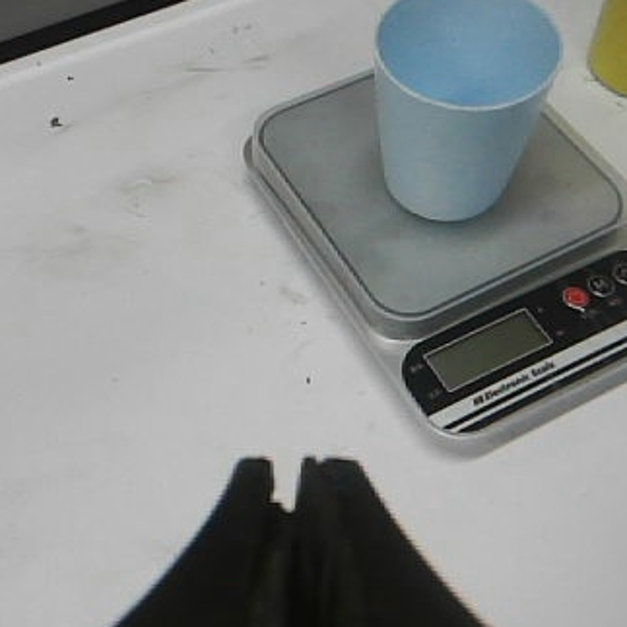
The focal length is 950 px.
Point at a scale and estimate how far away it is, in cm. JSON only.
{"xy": [503, 315], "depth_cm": 42.5}
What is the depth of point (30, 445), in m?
0.415
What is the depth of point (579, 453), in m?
0.411
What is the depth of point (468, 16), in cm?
41.0
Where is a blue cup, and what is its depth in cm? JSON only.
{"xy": [468, 53], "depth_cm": 42.2}
